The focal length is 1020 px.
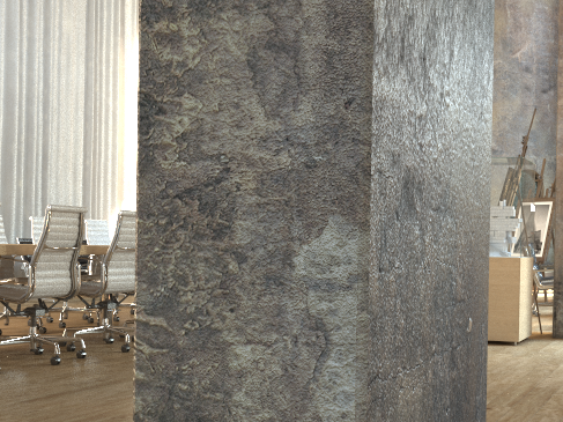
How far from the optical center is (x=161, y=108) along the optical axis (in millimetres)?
1845

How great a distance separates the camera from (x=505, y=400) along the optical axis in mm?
5219

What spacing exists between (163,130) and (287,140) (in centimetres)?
24

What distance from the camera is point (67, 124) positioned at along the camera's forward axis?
15.7 meters

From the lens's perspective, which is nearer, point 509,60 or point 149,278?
point 149,278

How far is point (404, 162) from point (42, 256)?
497cm

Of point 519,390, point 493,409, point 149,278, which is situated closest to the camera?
point 149,278

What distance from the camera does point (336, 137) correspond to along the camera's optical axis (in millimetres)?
1719

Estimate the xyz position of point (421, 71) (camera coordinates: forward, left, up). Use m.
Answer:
(2.01, -0.28, 0.27)

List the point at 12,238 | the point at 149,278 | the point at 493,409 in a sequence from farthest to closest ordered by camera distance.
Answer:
1. the point at 12,238
2. the point at 493,409
3. the point at 149,278

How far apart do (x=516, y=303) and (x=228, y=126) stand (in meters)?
6.83

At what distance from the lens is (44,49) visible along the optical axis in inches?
599

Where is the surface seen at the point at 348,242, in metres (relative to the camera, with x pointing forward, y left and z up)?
(1.70, -0.11, -0.05)

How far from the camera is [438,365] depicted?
2.18 metres

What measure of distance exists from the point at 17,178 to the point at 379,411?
13414 millimetres

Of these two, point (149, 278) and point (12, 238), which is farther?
point (12, 238)

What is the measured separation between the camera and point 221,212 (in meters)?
1.79

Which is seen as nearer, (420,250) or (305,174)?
(305,174)

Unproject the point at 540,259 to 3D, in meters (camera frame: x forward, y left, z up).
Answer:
(14.09, -3.61, -0.68)

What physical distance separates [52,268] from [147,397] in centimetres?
501

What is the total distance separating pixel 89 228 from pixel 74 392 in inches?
207

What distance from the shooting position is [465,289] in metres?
2.43

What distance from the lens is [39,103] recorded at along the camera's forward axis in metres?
15.1
